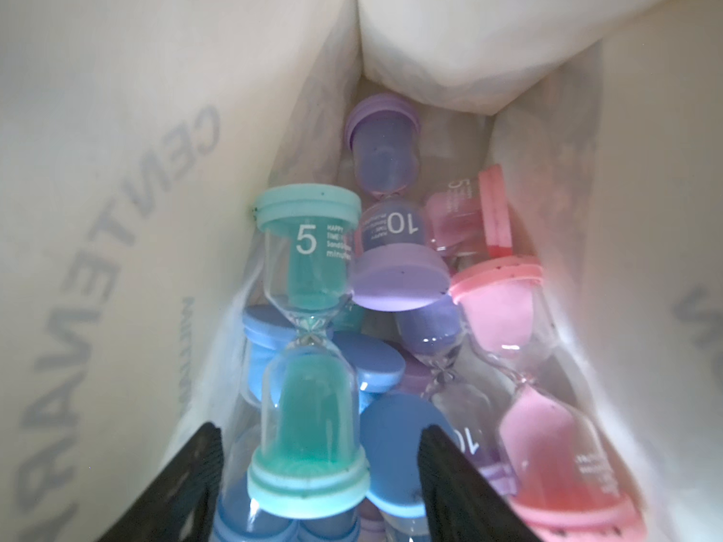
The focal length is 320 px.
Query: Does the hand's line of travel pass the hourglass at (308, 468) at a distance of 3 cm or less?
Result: yes
